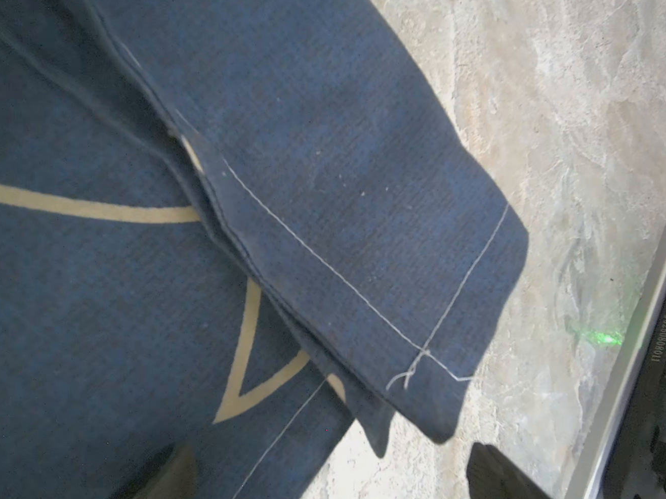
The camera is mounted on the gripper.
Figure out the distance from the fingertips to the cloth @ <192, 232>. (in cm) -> around 7.0 cm
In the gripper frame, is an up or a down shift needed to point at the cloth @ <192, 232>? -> up
